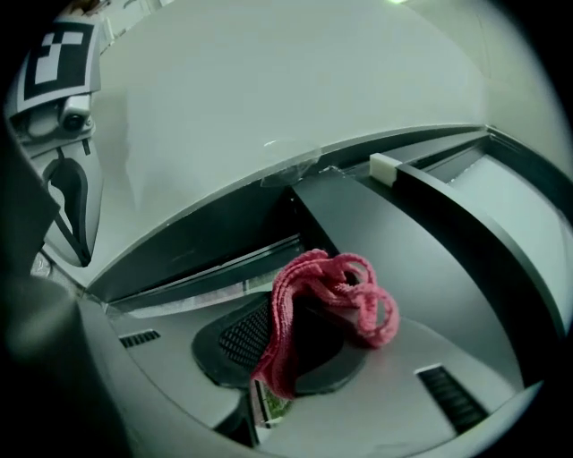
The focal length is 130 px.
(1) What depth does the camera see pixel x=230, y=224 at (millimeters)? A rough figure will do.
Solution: 172
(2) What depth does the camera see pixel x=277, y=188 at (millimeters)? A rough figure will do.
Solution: 164
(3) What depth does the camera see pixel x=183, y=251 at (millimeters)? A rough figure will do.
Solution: 175
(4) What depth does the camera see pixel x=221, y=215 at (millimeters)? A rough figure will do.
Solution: 166
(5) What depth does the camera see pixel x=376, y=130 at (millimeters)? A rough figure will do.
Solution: 166
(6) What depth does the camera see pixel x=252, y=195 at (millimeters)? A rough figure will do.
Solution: 163
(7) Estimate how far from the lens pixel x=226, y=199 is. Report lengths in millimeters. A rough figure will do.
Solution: 160
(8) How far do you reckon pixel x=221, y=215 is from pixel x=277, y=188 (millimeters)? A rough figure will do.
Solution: 80
